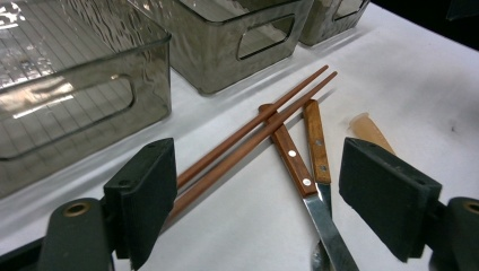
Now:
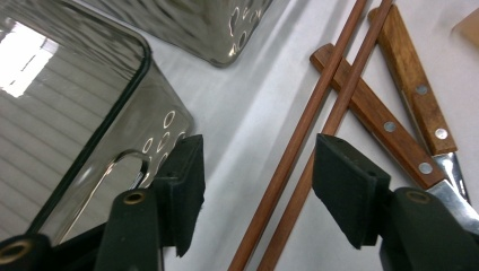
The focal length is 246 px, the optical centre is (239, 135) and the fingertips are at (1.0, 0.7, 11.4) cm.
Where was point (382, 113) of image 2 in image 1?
[290, 145]
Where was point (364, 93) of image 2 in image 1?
[283, 132]
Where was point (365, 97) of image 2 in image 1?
[282, 134]
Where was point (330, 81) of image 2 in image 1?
[264, 119]
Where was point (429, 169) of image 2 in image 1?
[309, 183]
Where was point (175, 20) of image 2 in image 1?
[188, 55]
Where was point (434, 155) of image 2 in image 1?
[316, 180]
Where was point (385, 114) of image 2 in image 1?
[291, 146]
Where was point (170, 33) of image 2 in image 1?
[182, 65]
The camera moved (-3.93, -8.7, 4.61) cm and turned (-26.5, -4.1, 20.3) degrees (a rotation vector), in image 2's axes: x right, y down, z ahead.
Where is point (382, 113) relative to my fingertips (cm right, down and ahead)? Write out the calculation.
Same point in image 1: (290, 145)
Lens distortion: small
Without the rotation = (290, 145) rotated by (26.5, 4.1, -20.3) degrees = (294, 1)
Parallax in y = 1 - 113 = -112 px
Pixels from centre = 1 - 135 = -134 px
Depth = (focal length * move down - pixels from centre * move ahead) / parallax = (246 * (-8.7) - (-134) * 4.61) / (-112) = (-2140.2 - (-617.74)) / (-112) = -1522.46 / (-112) = 13.6 cm
Right of the camera = (x - centre x) * depth / focal length = (382 - 239) * 13.6 / 246 = 7.9 cm
Down from the camera = (y - centre y) * depth / focal length = (113 - 135) * 13.6 / 246 = -1.2 cm
Offset = (right, down, depth) - fingertips = (7.9, -1.2, 13.6) - (1.0, 0.7, 11.4) = (6.9, -1.9, 2.2) cm
If I closed now, would that point be between the fingertips? no
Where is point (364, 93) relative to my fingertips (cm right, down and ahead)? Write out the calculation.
Same point in image 1: (283, 132)
Lens distortion: small
Without the rotation = (283, 132) rotated by (26.5, 4.1, -20.3) degrees = (282, -12)
Parallax in y = -12 - 93 = -105 px
Pixels from centre = -12 - 135 = -147 px
Depth = (focal length * move down - pixels from centre * move ahead) / parallax = (246 * (-8.7) - (-147) * 4.61) / (-105) = (-2140.2 - (-677.67)) / (-105) = -1462.53 / (-105) = 13.9 cm
Right of the camera = (x - centre x) * depth / focal length = (364 - 239) * 13.9 / 246 = 7.1 cm
Down from the camera = (y - centre y) * depth / focal length = (93 - 135) * 13.9 / 246 = -2.4 cm
Offset = (right, down, depth) - fingertips = (7.1, -2.4, 13.9) - (1.0, 0.7, 11.4) = (6.1, -3.1, 2.5) cm
If I closed now, would that point be between the fingertips? no
